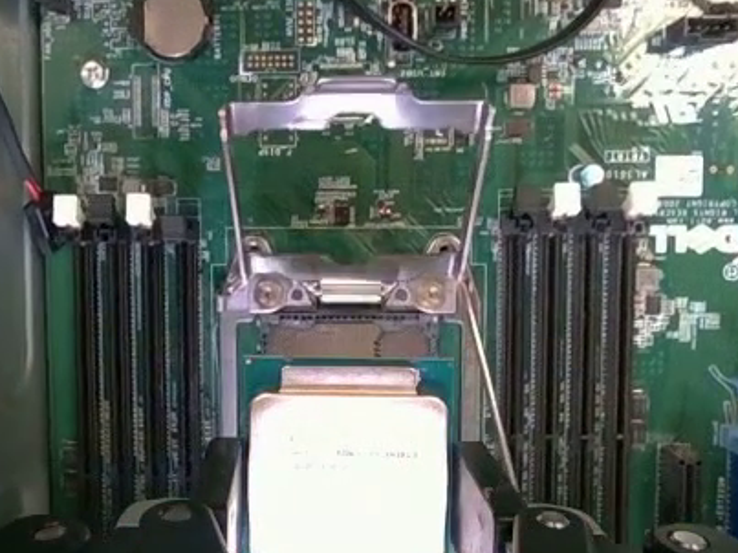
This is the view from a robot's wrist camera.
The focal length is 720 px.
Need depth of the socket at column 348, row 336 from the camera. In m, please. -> It's 0.209 m away.
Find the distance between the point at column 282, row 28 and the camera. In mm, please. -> Its depth is about 206 mm.
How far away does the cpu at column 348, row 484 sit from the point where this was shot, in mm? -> That's 142 mm.
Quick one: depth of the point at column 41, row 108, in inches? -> Maybe 8.1 in.
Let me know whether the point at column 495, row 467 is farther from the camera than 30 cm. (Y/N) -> N
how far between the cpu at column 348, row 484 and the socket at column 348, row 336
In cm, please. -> Just about 7.1 cm.
